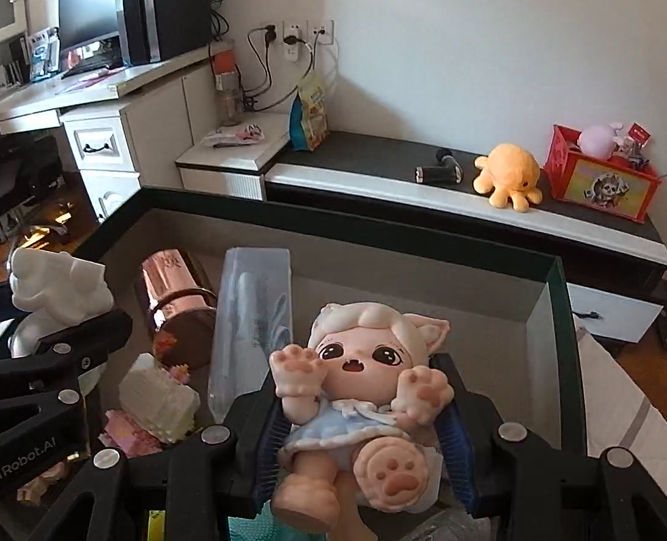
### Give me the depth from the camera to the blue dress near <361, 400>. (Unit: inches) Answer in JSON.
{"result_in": 4}

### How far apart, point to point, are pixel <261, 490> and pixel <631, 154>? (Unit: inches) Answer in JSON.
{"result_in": 49}

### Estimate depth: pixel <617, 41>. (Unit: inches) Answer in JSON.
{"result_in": 28}

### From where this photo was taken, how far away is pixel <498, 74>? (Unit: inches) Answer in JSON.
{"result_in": 36}

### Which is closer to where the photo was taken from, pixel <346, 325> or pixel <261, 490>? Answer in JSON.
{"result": "pixel <261, 490>"}

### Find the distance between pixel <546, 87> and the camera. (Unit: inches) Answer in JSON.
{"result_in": 35}

